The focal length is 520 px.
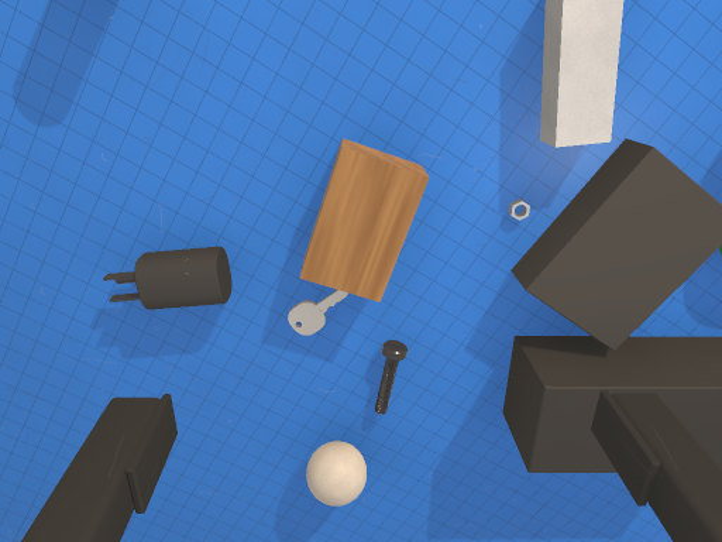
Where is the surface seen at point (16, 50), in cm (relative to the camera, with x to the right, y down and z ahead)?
(-16.6, -10.7, 24.9)

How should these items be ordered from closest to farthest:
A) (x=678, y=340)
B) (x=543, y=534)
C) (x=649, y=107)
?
(x=649, y=107)
(x=678, y=340)
(x=543, y=534)

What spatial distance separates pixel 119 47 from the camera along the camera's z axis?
250 millimetres

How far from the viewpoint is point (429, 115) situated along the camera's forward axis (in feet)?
0.870

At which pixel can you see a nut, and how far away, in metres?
[521,215], 0.284 metres

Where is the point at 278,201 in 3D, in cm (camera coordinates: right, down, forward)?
(-4.5, -3.8, 28.1)

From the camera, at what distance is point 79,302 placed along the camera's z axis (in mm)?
302

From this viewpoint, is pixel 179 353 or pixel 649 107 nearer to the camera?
pixel 649 107

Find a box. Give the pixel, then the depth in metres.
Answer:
(622, 244), 0.264 metres

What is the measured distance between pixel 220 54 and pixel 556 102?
0.163 meters

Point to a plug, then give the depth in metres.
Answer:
(178,278), 0.268 metres

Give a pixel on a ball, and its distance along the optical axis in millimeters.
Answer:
(336,473), 313 millimeters

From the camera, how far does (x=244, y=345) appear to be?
31.5cm

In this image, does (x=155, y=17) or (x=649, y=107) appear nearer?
(x=155, y=17)

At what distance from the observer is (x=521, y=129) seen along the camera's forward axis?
0.269m

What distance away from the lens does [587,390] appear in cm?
26.8

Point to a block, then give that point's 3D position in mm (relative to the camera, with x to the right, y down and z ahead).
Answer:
[363, 220], at (1, -25, 256)

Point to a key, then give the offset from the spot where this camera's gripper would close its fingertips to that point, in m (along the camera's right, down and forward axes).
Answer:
(312, 314), offset (-0.035, -0.009, 0.177)

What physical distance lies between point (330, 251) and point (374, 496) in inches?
7.86

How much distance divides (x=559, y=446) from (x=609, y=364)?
0.054 metres

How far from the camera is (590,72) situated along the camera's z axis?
23.8 cm

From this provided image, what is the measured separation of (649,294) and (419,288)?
12.3cm

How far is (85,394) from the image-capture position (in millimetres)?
327
